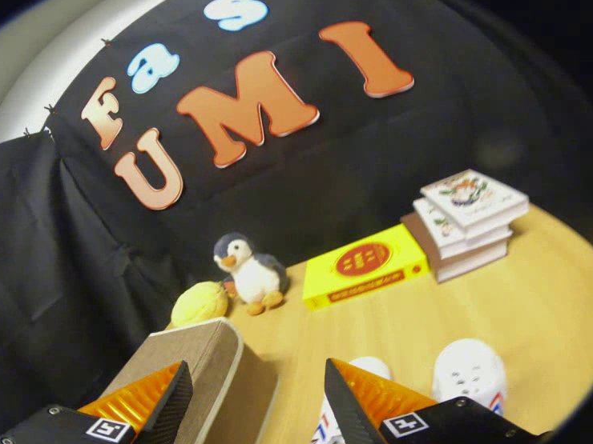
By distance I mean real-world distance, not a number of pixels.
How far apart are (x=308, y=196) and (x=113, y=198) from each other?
83.8 centimetres

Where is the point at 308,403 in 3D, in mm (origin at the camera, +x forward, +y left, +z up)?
(276, -29, -279)

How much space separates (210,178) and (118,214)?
1.732ft

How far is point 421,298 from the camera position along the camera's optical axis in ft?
1.341

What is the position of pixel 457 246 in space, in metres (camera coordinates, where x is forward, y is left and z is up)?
(0.412, -0.295, -0.037)

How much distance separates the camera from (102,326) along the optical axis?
797 mm

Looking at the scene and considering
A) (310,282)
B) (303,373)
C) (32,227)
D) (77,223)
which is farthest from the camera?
(77,223)

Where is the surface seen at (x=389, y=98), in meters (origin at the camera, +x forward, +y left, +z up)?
(0.623, -0.267, 0.400)

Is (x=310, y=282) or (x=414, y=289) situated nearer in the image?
(x=414, y=289)

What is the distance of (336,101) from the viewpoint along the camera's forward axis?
2.154 feet

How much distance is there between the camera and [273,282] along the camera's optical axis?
599 millimetres

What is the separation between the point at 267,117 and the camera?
0.705 m

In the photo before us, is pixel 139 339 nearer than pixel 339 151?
No

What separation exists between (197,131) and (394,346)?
833mm

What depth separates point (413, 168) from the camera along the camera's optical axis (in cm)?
68.0

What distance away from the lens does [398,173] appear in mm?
694

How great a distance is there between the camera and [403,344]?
32.4cm

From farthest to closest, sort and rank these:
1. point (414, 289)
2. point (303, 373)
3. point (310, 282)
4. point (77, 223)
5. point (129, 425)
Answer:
1. point (77, 223)
2. point (310, 282)
3. point (414, 289)
4. point (303, 373)
5. point (129, 425)

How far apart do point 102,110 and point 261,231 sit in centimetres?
90.2

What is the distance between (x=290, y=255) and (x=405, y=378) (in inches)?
24.75

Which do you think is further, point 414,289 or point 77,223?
point 77,223

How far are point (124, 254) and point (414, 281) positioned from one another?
3.699 feet

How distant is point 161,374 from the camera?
97 millimetres
